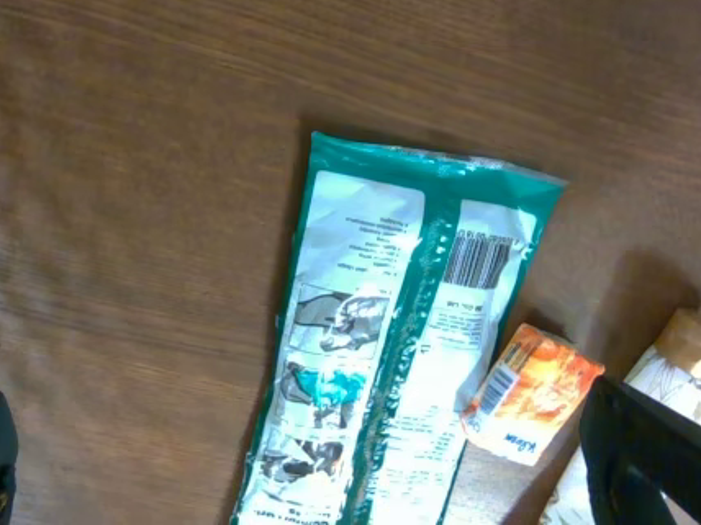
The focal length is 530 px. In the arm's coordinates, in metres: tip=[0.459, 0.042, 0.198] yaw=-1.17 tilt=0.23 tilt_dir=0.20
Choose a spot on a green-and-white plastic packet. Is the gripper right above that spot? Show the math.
Green-and-white plastic packet: at (421, 221)
Where the gripper would land: (268, 210)
Offset right in the picture: about 0.081 m
Offset up in the picture: about -0.002 m
Picture right, in the arm's axes = (cos(yaw), sin(yaw)) = (cos(-1.17), sin(-1.17)) = (0.390, -0.921)
Picture up, in the arm's axes = (-sin(yaw), cos(yaw)) = (0.921, 0.390)
Move = offset right * picture right + offset up * picture up = 0.081 * (0.390, -0.921) + (-0.002) * (0.921, 0.390) = (0.030, -0.075) m
Goal = tip + move = (0.459, 0.042) + (0.030, -0.075) = (0.489, -0.033) m
Length of the move = sqrt(0.030^2 + (-0.075)^2) = 0.081 m
Lined up (within 0.02 m)? 0.081 >= 0.02, so no
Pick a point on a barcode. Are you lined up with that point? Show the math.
Barcode: at (479, 255)
Where the gripper would land: (268, 210)
Offset right in the picture: about 0.115 m
Offset up in the picture: about -0.021 m
Picture right, in the arm's axes = (cos(yaw), sin(yaw)) = (cos(-1.17), sin(-1.17)) = (0.390, -0.921)
Picture up, in the arm's axes = (-sin(yaw), cos(yaw)) = (0.921, 0.390)
Move = offset right * picture right + offset up * picture up = 0.115 * (0.390, -0.921) + (-0.021) * (0.921, 0.390) = (0.026, -0.114) m
Goal = tip + move = (0.459, 0.042) + (0.026, -0.114) = (0.485, -0.072) m
Length of the move = sqrt(0.026^2 + (-0.114)^2) = 0.117 m
Lined up (within 0.02 m)? 0.117 >= 0.02, so no
